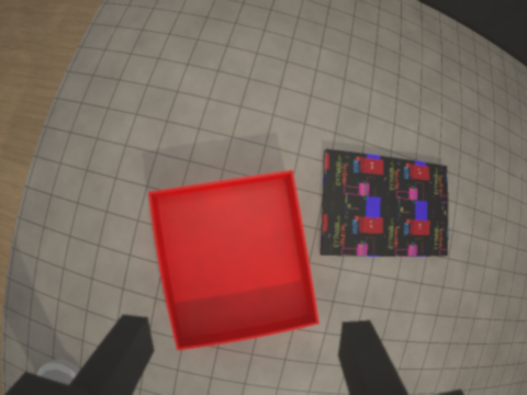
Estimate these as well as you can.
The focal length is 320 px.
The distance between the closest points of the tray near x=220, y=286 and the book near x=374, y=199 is 27 mm.
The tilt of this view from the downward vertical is 10 deg.
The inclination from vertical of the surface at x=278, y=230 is 90 deg.
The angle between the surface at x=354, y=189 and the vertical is 90 deg.
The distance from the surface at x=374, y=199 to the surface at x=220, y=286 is 244 mm.
